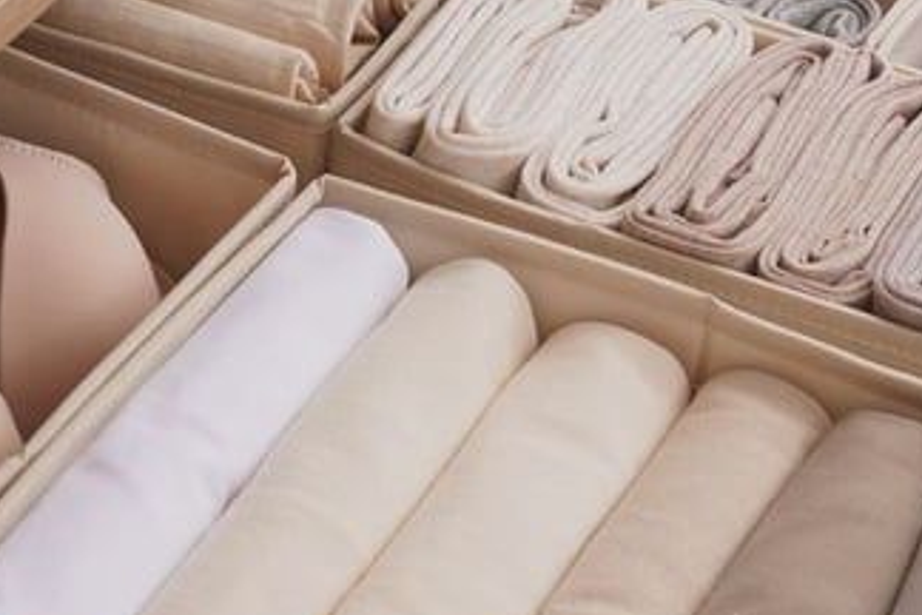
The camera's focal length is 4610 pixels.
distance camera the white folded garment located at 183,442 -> Somewhere near 2.11m.
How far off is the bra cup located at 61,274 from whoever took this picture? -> Depth: 2.19m.
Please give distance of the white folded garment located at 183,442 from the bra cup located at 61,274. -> Close to 0.12m.
